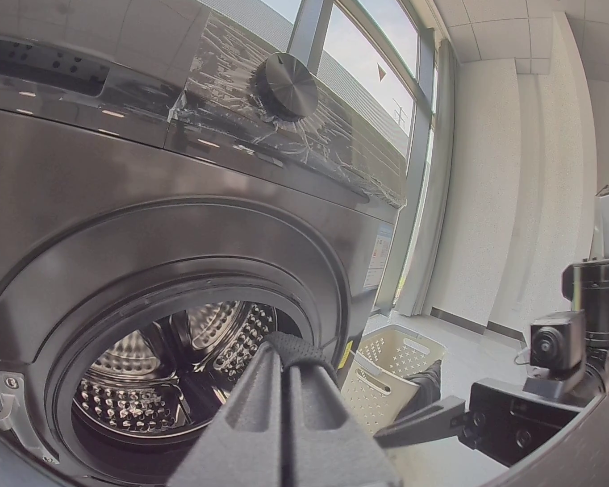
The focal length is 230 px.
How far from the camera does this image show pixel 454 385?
1.10 meters

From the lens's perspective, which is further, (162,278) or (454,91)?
(454,91)

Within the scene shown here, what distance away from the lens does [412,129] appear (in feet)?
6.21

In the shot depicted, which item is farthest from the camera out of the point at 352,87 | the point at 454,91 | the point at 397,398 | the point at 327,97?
the point at 454,91

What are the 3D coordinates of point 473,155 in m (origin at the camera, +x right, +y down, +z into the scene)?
(1.749, -0.846, 1.992)

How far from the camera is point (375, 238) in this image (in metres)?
0.34

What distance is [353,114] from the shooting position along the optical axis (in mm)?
252

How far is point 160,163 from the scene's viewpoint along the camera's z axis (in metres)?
0.12

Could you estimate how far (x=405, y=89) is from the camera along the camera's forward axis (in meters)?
1.70

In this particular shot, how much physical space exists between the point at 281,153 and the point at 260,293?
0.424 ft

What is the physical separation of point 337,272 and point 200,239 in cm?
18.5

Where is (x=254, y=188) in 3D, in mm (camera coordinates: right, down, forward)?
(-39, -44, 178)

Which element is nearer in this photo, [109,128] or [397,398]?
[109,128]

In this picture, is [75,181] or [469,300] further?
[469,300]

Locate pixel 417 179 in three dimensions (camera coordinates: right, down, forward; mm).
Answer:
(1065, -576, 2025)

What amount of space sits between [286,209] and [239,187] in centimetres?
5.2

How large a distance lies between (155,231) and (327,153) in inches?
6.62

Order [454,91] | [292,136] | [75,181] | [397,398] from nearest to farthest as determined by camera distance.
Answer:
[75,181]
[292,136]
[397,398]
[454,91]

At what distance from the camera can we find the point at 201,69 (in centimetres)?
11.6

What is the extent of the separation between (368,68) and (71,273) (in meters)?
1.79

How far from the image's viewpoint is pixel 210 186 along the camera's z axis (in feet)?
0.50

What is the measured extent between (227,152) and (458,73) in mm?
3225

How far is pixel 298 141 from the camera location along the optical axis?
7.32 inches
